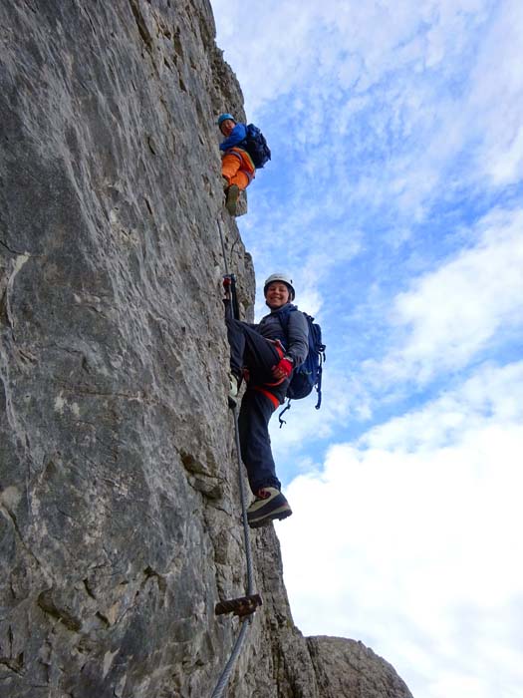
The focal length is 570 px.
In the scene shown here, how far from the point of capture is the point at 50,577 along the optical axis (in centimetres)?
249

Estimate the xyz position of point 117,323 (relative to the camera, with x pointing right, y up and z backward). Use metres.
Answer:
(-0.84, 0.15, -3.32)

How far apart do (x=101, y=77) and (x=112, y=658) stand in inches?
144

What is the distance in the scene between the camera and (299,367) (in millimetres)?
7258

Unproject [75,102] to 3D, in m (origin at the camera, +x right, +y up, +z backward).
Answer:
(-1.16, 1.54, -3.58)

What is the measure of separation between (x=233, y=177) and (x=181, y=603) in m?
9.47

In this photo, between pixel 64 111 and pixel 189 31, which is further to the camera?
pixel 189 31

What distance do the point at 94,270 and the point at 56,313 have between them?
42 cm

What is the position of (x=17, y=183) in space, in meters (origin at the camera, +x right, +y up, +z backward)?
(-1.17, 0.79, -2.75)

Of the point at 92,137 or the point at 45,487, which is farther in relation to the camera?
the point at 92,137

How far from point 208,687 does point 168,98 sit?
18.3ft

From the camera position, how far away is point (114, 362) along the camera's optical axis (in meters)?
3.23

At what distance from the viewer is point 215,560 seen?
4.14 metres

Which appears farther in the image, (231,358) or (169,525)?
(231,358)

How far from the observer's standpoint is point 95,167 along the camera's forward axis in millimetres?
3686

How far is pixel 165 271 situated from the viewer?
4.55 m

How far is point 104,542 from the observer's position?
282cm

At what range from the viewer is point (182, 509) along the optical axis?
366cm

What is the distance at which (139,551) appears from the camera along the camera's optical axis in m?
3.05

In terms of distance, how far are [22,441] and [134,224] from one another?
2.03 m

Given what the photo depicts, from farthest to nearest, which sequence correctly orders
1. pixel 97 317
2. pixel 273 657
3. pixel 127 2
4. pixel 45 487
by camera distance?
pixel 273 657 > pixel 127 2 > pixel 97 317 > pixel 45 487

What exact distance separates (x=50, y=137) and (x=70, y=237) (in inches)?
21.4

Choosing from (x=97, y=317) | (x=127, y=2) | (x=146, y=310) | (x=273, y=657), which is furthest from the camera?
(x=273, y=657)
